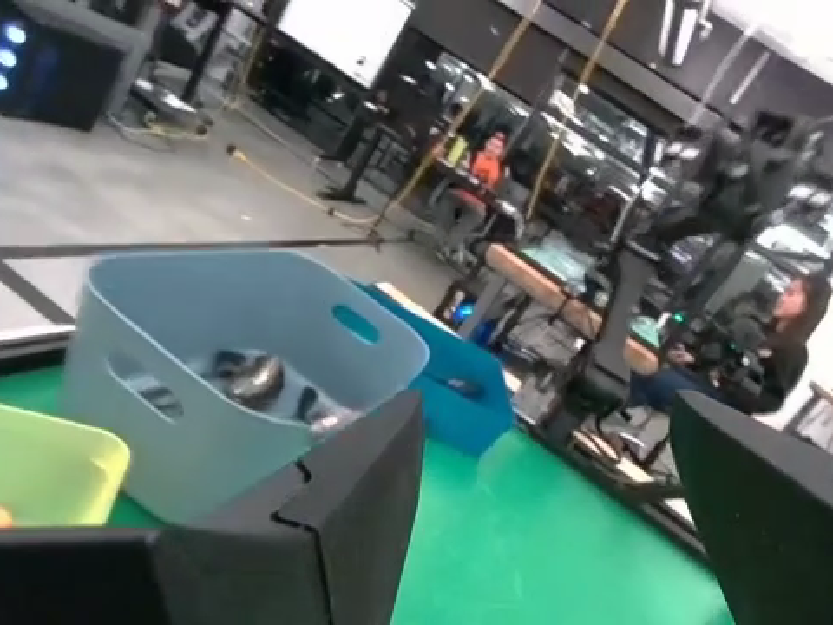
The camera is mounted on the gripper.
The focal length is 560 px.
distance left right from fingers to the blue bin at (x=176, y=306)? Report lengths in m.
Answer:
0.268 left
What's the approach distance from the fingertips to the blue bin at (x=176, y=306)? Report lengths in m. Digits only.
Answer:
0.325
